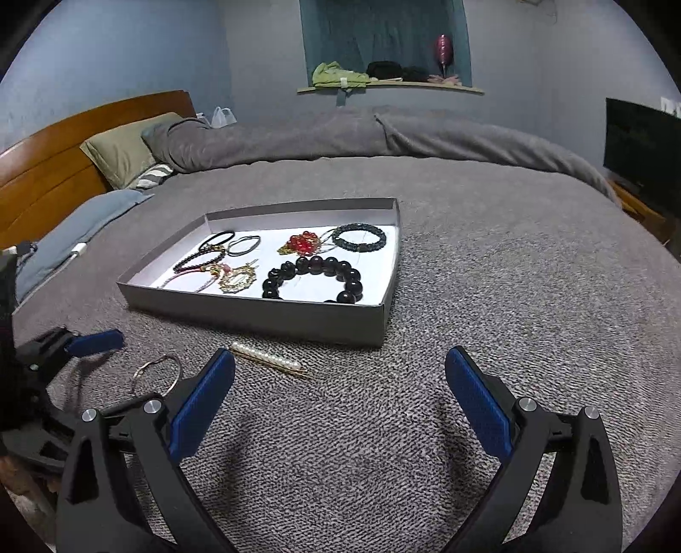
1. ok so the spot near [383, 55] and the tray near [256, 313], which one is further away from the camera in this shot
I think the spot near [383, 55].
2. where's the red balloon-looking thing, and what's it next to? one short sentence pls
it's on the ledge by the curtain at the back, next to some dark items.
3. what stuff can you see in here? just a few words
bed, pillows, box of jewelry, hair clip, curtain, dark screen, gripper jaws
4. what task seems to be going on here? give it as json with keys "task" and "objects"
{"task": "sorting or putting away jewelry", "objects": ["bracelets", "hair clip", "shallow box"]}
